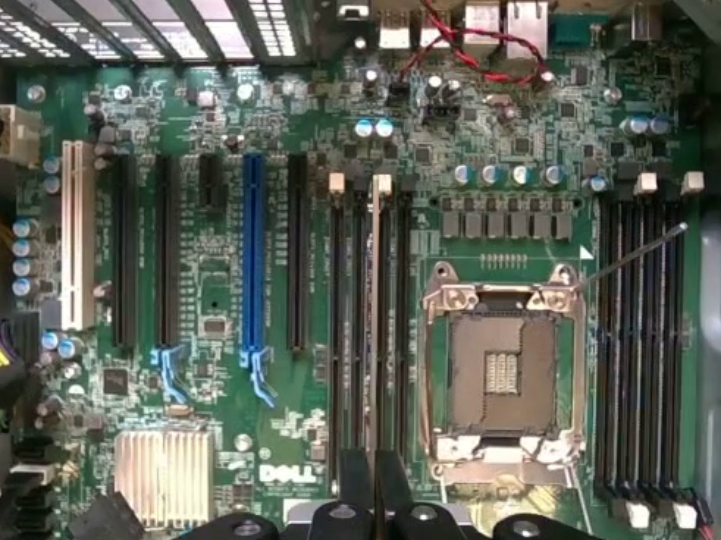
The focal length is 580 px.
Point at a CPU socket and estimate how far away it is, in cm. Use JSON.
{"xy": [502, 363], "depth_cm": 26.9}
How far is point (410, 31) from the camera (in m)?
0.261
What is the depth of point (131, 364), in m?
0.276
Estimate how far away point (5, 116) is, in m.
0.250
